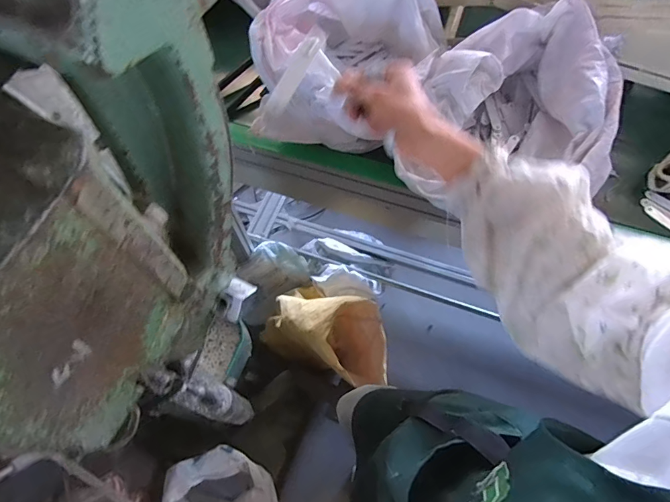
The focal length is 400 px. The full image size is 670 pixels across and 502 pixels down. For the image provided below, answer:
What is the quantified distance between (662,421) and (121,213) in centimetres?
26.5

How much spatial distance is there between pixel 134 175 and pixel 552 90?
0.707 m

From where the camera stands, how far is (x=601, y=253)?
34.0 centimetres

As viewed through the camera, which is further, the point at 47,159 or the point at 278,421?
the point at 278,421

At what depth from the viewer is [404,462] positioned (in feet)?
1.559

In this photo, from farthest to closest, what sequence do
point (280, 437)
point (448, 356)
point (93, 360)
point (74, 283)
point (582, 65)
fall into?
point (448, 356)
point (280, 437)
point (582, 65)
point (93, 360)
point (74, 283)

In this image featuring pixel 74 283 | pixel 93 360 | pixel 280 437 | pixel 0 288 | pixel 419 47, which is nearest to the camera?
pixel 0 288

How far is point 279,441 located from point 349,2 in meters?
1.168

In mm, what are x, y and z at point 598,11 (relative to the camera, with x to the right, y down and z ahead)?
(466, -425, 726)

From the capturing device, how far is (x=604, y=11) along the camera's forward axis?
0.725m

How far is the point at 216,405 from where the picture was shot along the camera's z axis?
44.3 centimetres

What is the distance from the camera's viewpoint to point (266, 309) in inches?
58.01

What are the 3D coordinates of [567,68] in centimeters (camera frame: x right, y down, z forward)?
(38.4, -30.2, 67.6)

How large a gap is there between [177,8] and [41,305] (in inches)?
4.59

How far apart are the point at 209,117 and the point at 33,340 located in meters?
0.116

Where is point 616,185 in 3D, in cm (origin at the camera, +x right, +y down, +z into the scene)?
(48.5, -11.3, 71.2)

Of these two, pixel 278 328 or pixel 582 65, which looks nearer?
pixel 582 65

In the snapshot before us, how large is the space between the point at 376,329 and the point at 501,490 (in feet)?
2.975

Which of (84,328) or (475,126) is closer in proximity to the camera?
(84,328)

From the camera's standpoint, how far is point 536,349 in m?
0.393

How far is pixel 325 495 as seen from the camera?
1.223 m

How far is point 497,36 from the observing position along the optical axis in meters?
0.662

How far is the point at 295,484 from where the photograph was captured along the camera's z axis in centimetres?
123.0
